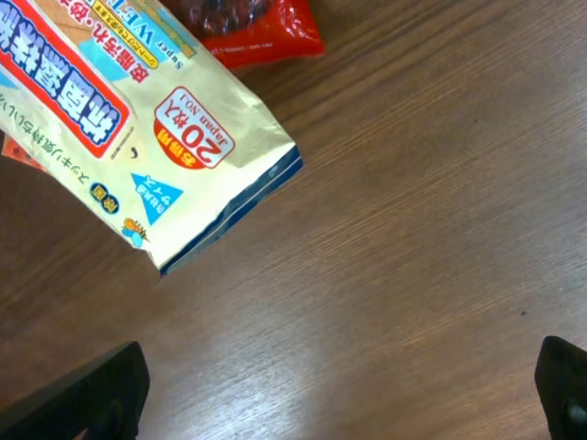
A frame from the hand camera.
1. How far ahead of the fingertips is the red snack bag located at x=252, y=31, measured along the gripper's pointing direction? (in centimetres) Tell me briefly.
Roughly 16.0 centimeters.
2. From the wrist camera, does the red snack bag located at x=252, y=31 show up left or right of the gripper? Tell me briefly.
Left, as far as I can tell.
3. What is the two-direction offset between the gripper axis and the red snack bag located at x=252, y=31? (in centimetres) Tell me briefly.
Move 4.8 centimeters to the left and 7.0 centimeters up.
